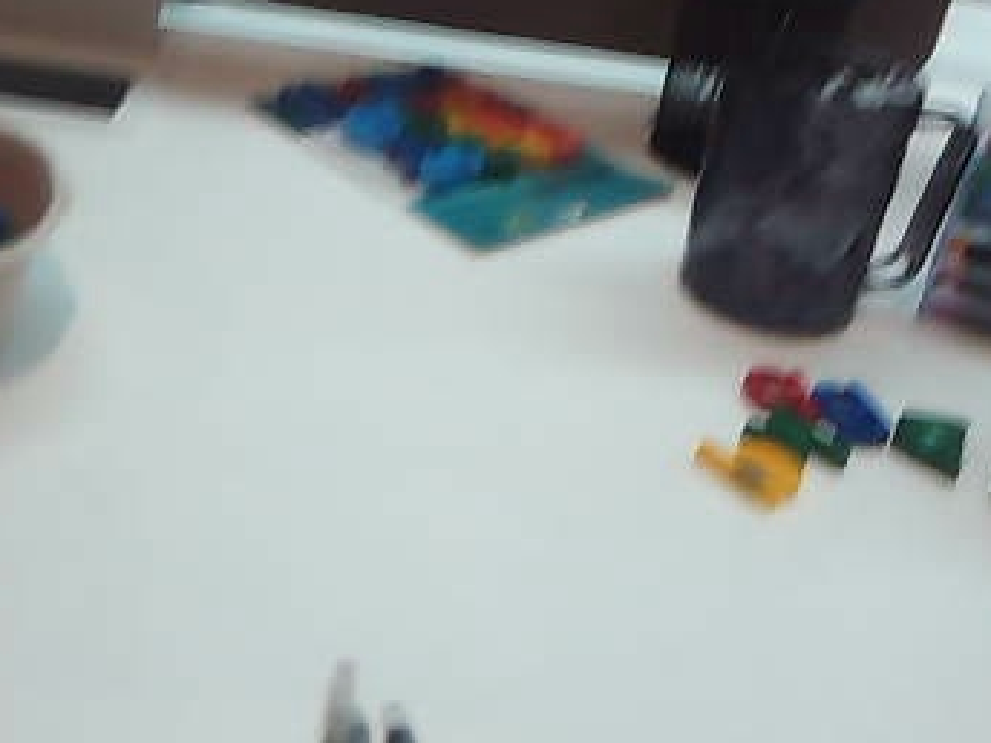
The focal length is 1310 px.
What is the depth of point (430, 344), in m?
0.467
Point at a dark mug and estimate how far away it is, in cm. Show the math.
Pixel: (816, 116)
Edge pixels: (794, 332), (864, 52)
Apparent size = √((864 − 794)² + (332 − 52)²) = 289 px
True size ≈ 11.3 cm
Depth = focal length × true size ÷ apparent size = 1310 × 11.3 ÷ 289 = 51.2 cm
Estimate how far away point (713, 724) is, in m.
0.325
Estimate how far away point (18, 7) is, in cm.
66.9
